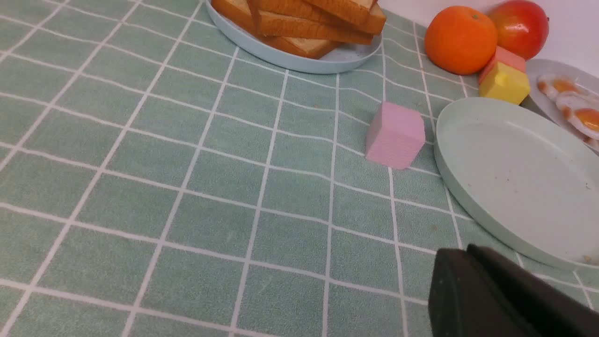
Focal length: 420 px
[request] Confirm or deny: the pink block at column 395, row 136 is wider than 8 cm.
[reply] No
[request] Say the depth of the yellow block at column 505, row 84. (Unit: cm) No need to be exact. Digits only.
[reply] 42
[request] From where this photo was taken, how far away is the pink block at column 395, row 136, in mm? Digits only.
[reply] 307
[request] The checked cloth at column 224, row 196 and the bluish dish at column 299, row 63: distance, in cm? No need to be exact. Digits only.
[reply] 17
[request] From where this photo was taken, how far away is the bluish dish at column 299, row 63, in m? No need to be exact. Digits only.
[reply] 0.37
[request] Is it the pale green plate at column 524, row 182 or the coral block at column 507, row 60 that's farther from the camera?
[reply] coral block
